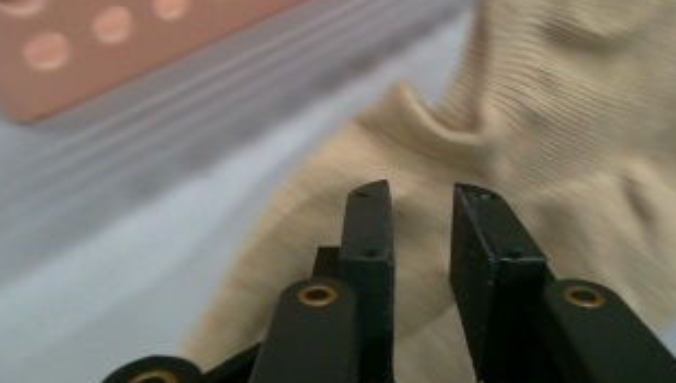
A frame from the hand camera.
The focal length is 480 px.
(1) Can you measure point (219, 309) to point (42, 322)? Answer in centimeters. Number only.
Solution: 3.6
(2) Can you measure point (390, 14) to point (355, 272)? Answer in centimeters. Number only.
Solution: 12.4
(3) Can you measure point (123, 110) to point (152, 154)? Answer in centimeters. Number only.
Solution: 1.5
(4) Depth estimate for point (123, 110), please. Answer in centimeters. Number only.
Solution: 12.9
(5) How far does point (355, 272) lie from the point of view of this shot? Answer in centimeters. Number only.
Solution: 7.3
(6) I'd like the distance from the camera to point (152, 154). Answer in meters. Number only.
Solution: 0.125
